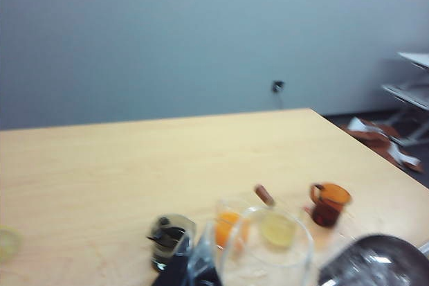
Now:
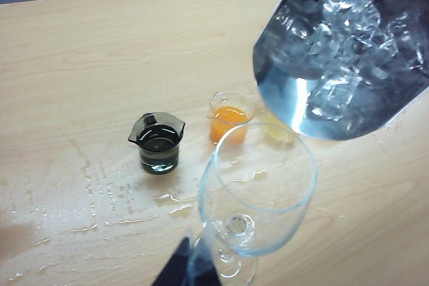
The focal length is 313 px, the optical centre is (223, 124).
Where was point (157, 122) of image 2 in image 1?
[169, 223]
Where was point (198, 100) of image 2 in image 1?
[203, 207]
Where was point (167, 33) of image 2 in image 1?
[176, 153]
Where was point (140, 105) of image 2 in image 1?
[151, 211]
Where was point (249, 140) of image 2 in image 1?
[249, 244]
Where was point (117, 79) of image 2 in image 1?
[133, 189]
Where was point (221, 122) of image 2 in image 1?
[226, 223]
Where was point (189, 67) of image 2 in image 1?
[194, 180]
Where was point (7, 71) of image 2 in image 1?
[38, 181]
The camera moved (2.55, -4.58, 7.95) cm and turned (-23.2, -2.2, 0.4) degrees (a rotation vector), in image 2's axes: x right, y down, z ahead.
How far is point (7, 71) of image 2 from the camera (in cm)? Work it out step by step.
In image 1: (38, 181)
Lens distortion: small
Corrected for the turn = (38, 181) rotated by (23.2, 2.2, -0.4) degrees = (52, 54)
Parallax in x = 52 - 7 = 45 px
Pixels from centre = 52 - 223 = -171 px
Depth = (focal length * move right - pixels from centre * move ahead) / parallax = (313 * 2.55 - (-171) * 7.95) / 45 = (798.15 - (-1359.45)) / 45 = 2157.6 / 45 = 47.9 cm
